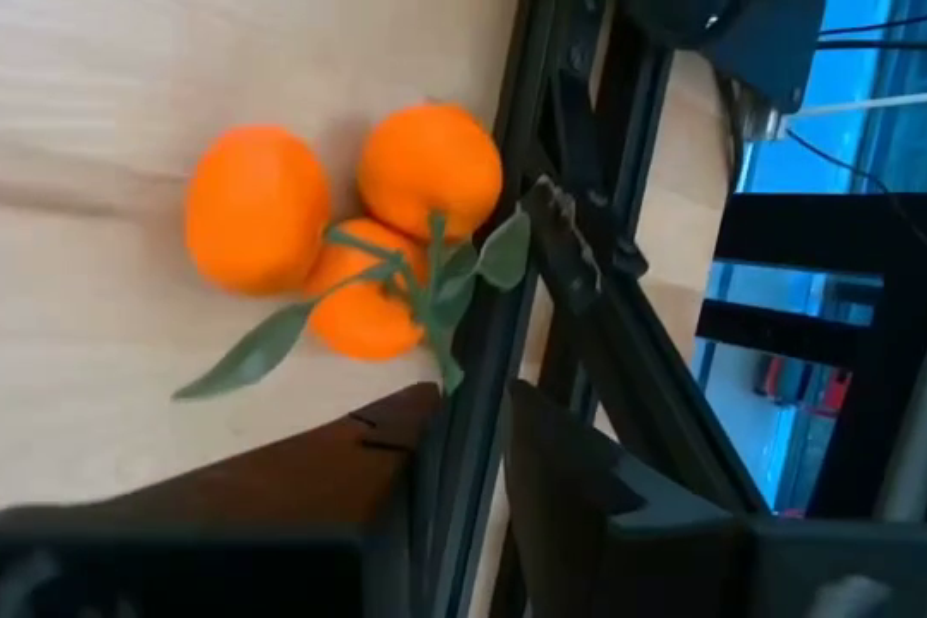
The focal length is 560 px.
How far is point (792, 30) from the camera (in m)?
0.274
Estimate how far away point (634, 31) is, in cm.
23.5
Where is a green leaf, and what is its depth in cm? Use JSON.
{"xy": [503, 258], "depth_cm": 19.0}
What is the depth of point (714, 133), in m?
0.300
